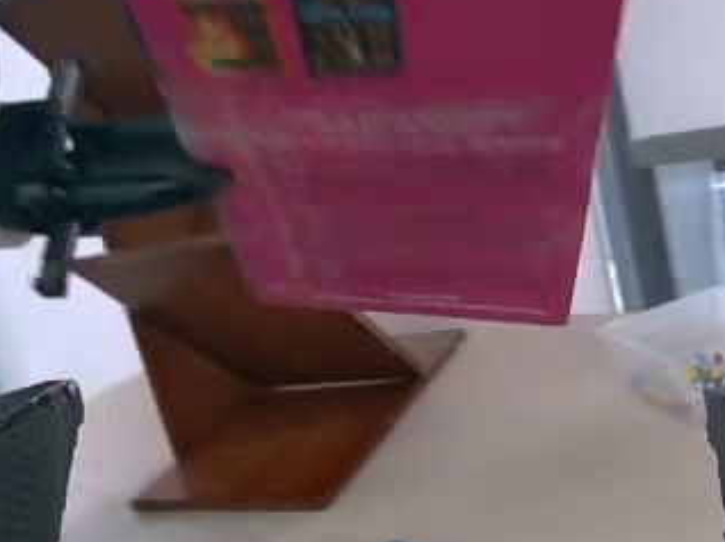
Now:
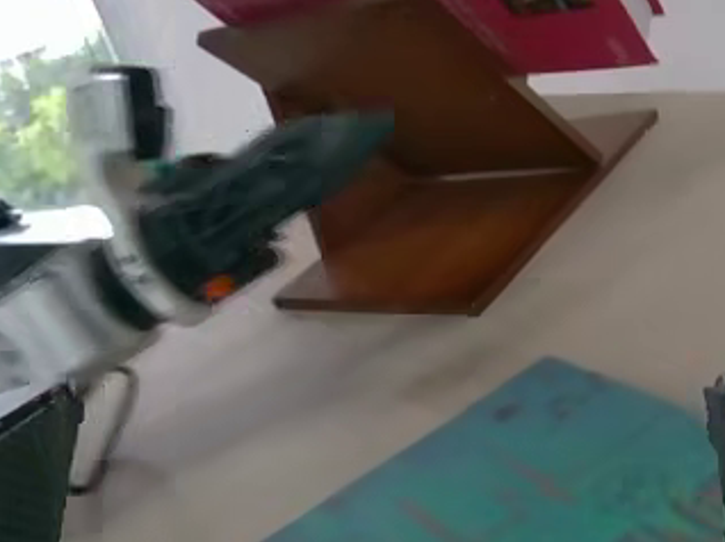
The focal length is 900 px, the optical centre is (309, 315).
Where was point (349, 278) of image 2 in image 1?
[204, 480]
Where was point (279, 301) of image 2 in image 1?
[137, 504]
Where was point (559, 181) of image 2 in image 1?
[387, 389]
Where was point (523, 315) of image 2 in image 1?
[366, 507]
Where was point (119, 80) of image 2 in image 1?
moved
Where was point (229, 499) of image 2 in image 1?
out of view
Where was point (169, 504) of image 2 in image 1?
out of view
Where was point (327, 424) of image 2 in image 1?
out of view
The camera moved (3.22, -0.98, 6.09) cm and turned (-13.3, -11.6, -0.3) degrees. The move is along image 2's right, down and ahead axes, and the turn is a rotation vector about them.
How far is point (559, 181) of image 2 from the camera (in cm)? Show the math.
Match in image 1: (387, 389)
Lens distortion: small
Corrected for the turn = (387, 389) rotated by (13.3, 11.6, 0.3) degrees = (579, 178)
Shift in x = 579 - 559 = 20 px
Pixels from centre = 579 - 309 = 270 px
Depth = (focal length * move right - pixels from centre * move ahead) / shift = (900 * 3.22 - 270 * 6.09) / 20 = (2898 - 1644.3) / 20 = 1253.7 / 20 = 62.7 cm
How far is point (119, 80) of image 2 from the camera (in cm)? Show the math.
Match in image 1: it moved, so can't triangulate
Depth by eye ≈ 37.4 cm
